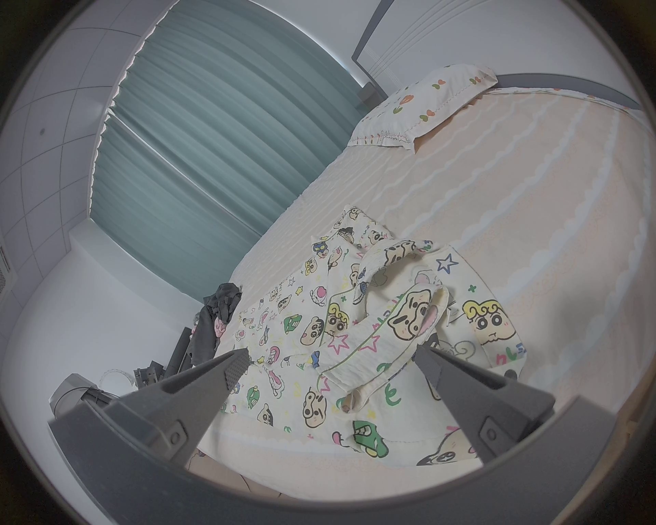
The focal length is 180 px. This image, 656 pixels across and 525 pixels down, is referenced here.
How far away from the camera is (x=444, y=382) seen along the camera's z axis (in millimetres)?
60

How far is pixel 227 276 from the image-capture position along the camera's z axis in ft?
6.89

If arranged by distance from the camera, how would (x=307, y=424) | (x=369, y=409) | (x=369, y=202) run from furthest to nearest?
1. (x=369, y=202)
2. (x=307, y=424)
3. (x=369, y=409)

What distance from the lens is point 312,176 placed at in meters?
1.50

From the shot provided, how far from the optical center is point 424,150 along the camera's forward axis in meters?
0.34

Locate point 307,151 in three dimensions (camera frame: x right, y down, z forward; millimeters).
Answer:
(-173, -966, 1377)

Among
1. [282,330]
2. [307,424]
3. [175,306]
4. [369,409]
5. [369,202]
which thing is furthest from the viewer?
[175,306]

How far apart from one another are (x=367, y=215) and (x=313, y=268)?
15.9 centimetres

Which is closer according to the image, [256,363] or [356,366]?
[356,366]

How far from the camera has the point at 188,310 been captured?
2159 millimetres

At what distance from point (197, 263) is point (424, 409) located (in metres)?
2.51

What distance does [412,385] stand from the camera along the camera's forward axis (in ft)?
0.39

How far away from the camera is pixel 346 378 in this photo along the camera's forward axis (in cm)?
14.3

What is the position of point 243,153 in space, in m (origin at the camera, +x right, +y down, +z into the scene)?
(-0.743, -0.957, 1.313)

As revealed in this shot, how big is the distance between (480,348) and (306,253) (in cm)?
42.9

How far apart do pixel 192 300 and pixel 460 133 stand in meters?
3.22

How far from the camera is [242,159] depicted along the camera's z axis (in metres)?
1.34

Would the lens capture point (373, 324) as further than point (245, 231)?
No

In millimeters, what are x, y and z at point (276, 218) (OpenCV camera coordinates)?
(-514, -444, 1707)

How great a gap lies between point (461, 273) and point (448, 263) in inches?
0.78

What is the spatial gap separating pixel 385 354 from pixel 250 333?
399 millimetres

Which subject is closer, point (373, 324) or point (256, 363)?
point (373, 324)

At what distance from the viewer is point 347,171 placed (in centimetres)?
69.4
